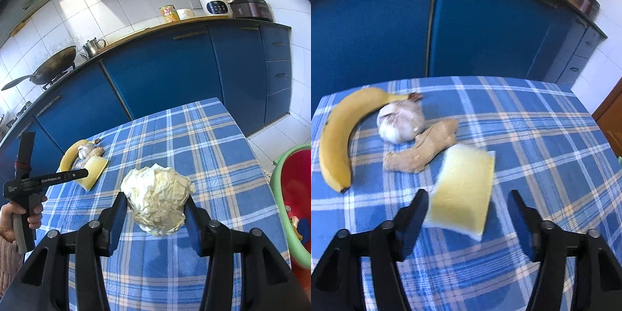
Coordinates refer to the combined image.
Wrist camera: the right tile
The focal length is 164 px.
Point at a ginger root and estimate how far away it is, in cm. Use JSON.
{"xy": [423, 149], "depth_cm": 15.5}
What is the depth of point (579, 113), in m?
0.291
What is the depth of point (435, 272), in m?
0.111
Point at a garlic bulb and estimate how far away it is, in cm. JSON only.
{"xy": [400, 122], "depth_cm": 15.5}
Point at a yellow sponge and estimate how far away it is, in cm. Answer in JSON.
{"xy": [463, 188], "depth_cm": 13.4}
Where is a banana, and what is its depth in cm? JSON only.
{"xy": [337, 133], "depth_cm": 13.6}
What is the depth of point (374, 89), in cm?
17.9
